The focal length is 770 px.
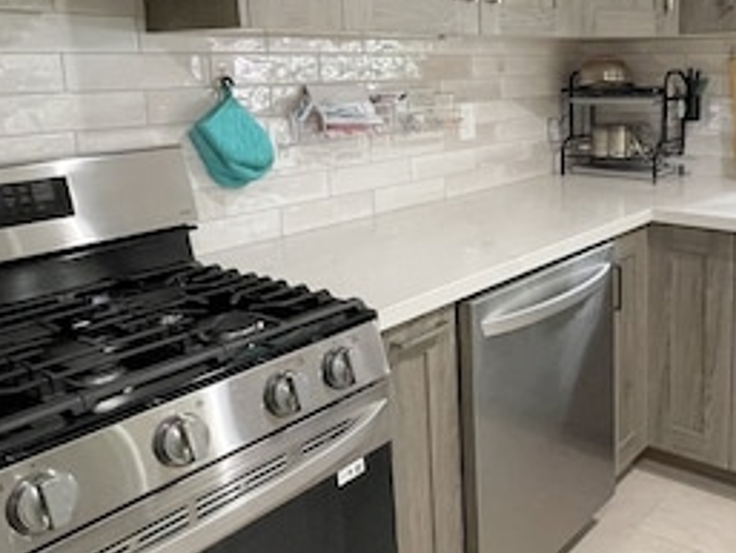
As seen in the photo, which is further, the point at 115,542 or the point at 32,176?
the point at 32,176

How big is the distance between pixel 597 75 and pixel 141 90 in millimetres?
1545

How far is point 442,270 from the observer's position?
1.59 meters

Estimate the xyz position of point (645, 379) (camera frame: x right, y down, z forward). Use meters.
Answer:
(0.84, 0.31, 2.22)

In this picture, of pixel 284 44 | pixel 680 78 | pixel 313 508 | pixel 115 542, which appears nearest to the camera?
pixel 115 542

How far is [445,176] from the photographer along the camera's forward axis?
91.9 inches

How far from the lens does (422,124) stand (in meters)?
2.24

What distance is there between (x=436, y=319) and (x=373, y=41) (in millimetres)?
908

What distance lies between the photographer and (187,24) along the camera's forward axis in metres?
1.60

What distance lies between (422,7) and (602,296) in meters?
0.85

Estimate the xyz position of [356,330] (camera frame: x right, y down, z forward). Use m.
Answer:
(0.00, 0.08, 1.34)

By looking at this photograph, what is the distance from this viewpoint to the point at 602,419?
1.98m

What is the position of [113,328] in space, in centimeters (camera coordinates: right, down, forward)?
(-37, 7, 140)

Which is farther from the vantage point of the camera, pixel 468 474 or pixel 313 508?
pixel 468 474

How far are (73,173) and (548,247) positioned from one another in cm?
94

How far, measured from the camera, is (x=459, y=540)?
1.72m

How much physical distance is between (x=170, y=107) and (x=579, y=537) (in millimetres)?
1503

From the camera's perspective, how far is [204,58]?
179 cm

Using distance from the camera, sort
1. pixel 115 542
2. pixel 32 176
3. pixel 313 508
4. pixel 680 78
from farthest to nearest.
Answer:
pixel 680 78 > pixel 32 176 > pixel 313 508 > pixel 115 542

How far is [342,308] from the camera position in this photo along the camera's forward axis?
136cm

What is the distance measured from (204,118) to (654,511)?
1.61 metres

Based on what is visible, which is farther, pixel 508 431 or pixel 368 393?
pixel 508 431

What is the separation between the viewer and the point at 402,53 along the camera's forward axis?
2.16 m
